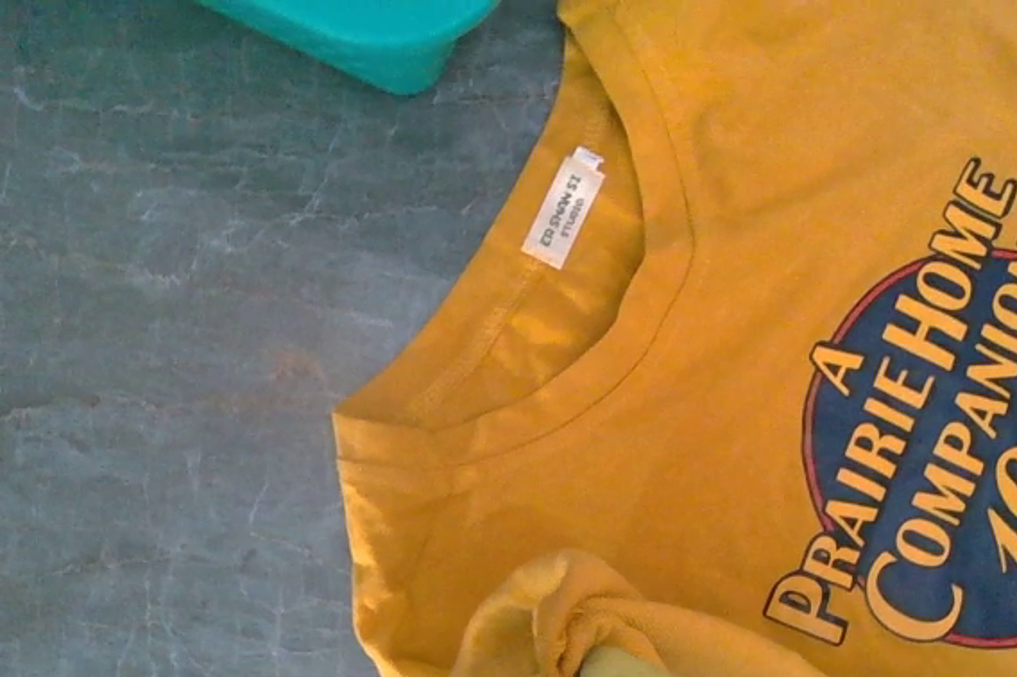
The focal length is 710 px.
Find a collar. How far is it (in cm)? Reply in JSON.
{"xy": [627, 341], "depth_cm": 26.4}
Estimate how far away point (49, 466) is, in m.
0.249
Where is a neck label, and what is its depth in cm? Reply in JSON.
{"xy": [563, 210], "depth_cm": 26.8}
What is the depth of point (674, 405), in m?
0.268
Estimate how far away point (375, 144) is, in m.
0.264
